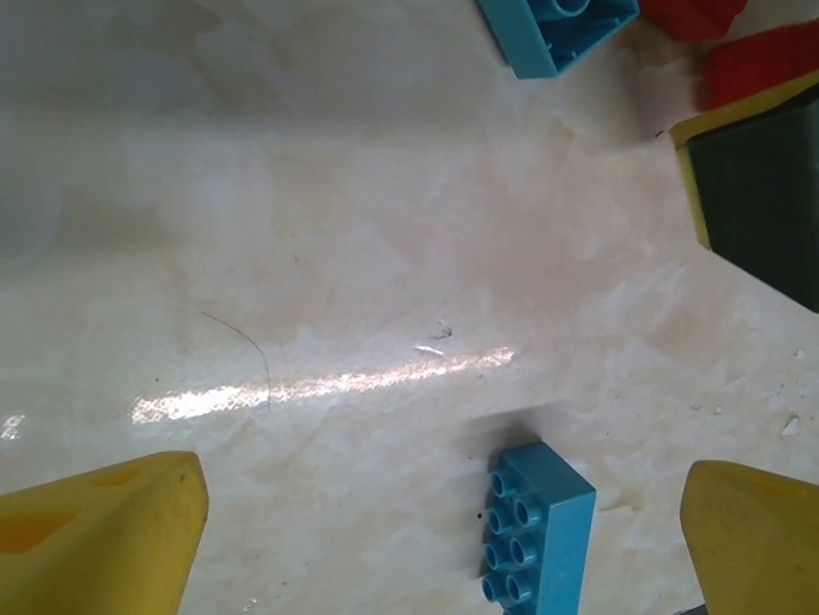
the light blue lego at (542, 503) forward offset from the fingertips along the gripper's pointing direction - 2.4 inches
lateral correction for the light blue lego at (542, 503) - Right
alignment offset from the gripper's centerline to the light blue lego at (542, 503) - Right 1.3 inches, then down 2.8 inches
